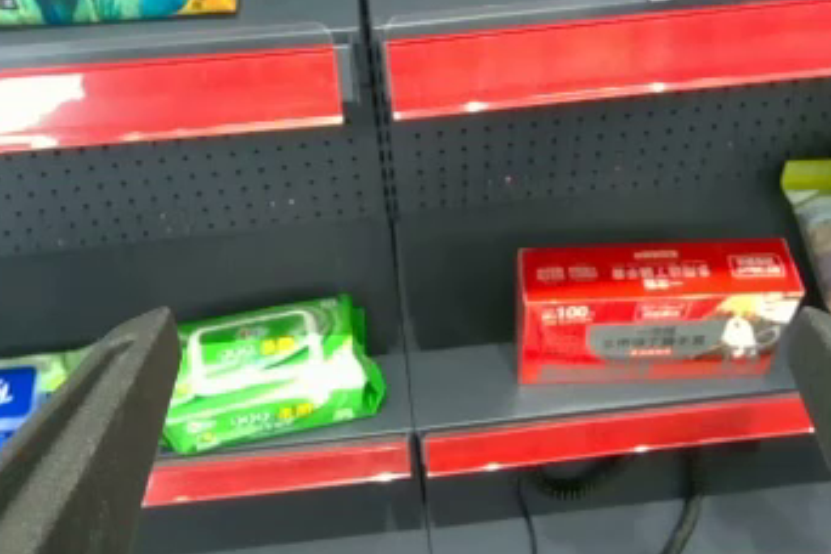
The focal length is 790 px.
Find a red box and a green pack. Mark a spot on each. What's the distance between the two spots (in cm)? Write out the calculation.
Red box: at (659, 304), depth ≈ 59.3 cm
Green pack: at (270, 368), depth ≈ 60.7 cm
Offset in the image plane ≈ 29.9 cm
Depth offset = 60.7 − 59.3 = 1.4 cm
Total distance = √(offset in the image plane² + depth offset²) = √(29.9² + 1.4²) = 29.9 cm
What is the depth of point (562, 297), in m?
0.59
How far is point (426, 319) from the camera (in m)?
0.71
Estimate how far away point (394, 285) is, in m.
0.73
